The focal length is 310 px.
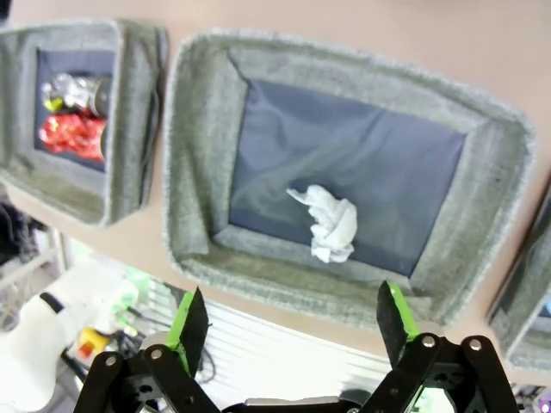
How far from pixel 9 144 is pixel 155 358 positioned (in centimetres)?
49.8

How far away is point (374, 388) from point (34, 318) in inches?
26.84

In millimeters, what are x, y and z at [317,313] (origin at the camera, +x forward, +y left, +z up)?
(277, -39, -91)

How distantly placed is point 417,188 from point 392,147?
0.047 metres

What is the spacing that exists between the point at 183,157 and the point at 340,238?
0.162 meters

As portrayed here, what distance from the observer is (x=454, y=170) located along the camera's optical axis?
10.36 inches

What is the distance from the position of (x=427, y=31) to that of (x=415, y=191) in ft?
0.504

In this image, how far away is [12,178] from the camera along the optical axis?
14.00 inches

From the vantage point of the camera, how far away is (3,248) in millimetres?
1832

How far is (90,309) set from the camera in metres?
0.523

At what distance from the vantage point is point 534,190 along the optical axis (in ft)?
0.817

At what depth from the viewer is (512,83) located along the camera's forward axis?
0.221m

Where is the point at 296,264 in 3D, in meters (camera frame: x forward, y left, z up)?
(0.338, -0.024, -0.054)

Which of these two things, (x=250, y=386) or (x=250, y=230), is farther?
(x=250, y=386)

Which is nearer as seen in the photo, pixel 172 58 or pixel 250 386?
pixel 172 58

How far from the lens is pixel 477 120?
232 millimetres

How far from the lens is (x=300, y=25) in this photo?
10.15 inches

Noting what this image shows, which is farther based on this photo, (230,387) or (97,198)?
(230,387)

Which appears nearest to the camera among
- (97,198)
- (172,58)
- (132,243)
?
(172,58)

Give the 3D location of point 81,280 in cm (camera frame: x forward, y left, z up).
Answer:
(53.4, 38.1, -13.0)

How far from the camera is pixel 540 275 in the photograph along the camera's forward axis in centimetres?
22.3

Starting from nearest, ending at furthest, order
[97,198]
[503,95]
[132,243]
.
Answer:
[503,95], [97,198], [132,243]

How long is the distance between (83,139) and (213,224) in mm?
184
